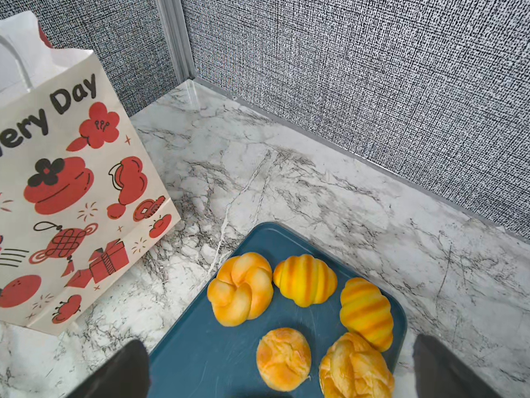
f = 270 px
Robot, how far forward along the tool axis is the round bun from your fingertips?
~15.5 centimetres
Would the jaws have to travel up or down in the wrist-cam image to be aimed directly at the round bun?
down
How far laterally do the gripper fingers have to travel to be aligned with the round bun?
0.2 centimetres right
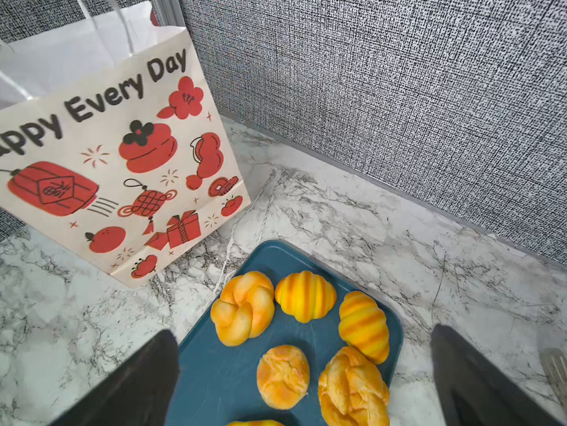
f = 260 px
Robot, how far forward along the tool axis is the blue tray near (222, 383) from your fingertips?
~14.9 centimetres
Would the jaws have to travel up or down in the wrist-cam image to be aimed directly at the blue tray near (222, 383)?
down
How far laterally do the gripper fingers have to travel to be aligned with the blue tray near (222, 383)?
11.2 centimetres left
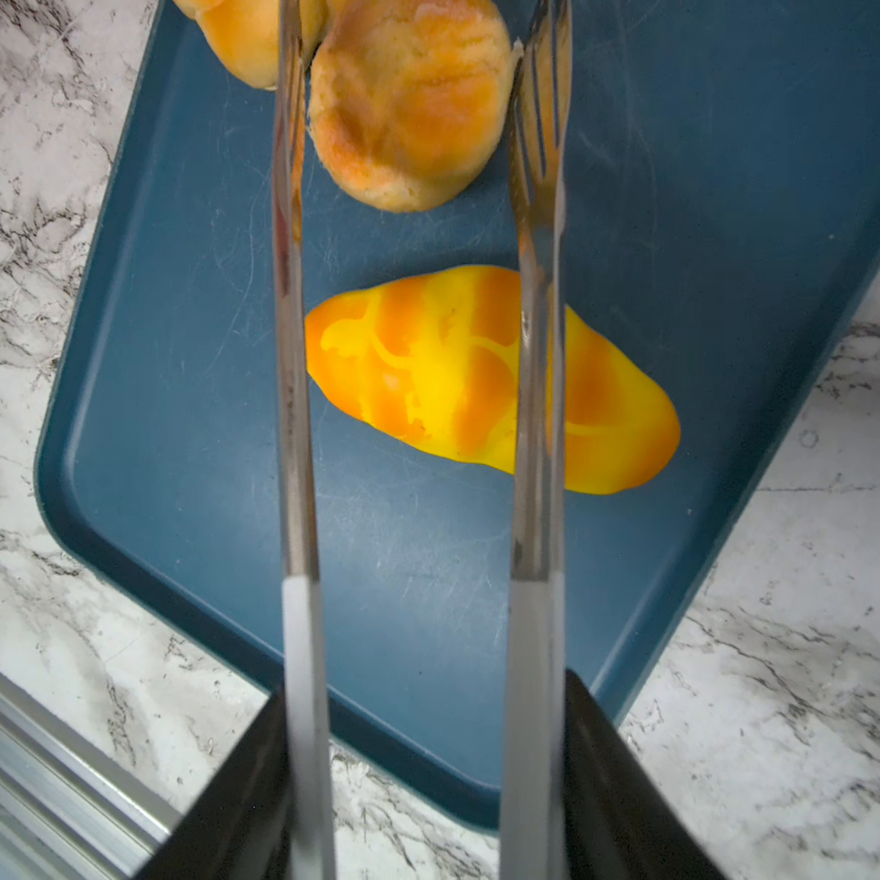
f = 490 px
Robot, how far forward along the tool axis is the bun near (408, 106) from your fingertips?
~11.0 centimetres
Would the jaws have to travel up or down in the wrist-cam image to be aimed directly at the bun near (408, 106)?
up
How far laterally do the gripper fingers have to travel to be aligned with the bun near (408, 106)?
0.7 centimetres left
